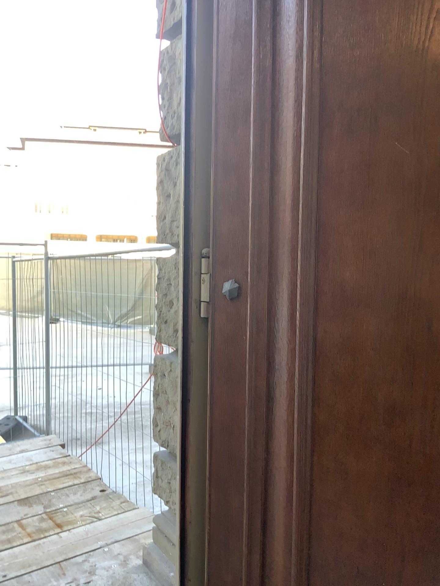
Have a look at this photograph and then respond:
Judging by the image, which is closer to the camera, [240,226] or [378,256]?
[378,256]

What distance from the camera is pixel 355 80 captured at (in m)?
1.35

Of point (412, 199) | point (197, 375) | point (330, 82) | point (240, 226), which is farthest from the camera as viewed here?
point (197, 375)

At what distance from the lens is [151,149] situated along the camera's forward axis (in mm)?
2471

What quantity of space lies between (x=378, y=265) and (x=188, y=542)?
1142mm

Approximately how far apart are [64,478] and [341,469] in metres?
2.75

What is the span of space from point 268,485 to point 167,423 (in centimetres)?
100

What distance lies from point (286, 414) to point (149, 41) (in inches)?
77.3

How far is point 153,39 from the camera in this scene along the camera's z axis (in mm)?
2402

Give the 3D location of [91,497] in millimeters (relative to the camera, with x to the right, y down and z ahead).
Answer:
(-856, 1414, 3287)

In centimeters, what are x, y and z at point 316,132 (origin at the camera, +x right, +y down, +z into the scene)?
(28, -44, 140)

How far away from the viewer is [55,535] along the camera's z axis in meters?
2.85

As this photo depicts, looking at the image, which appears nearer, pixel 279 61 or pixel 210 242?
pixel 279 61

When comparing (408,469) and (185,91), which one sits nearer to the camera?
(408,469)

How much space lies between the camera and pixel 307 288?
4.68 ft

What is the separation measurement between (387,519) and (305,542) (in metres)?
0.26

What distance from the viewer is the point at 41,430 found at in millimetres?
4555

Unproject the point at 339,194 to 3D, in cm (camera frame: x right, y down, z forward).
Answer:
(34, -26, 138)

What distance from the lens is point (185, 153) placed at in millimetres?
1676

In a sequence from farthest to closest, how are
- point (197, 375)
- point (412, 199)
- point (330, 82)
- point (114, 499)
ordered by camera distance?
point (114, 499) → point (197, 375) → point (330, 82) → point (412, 199)

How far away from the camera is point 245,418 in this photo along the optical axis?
5.04 feet

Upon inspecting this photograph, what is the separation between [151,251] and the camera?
2.50 meters

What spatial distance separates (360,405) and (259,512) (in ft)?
1.59
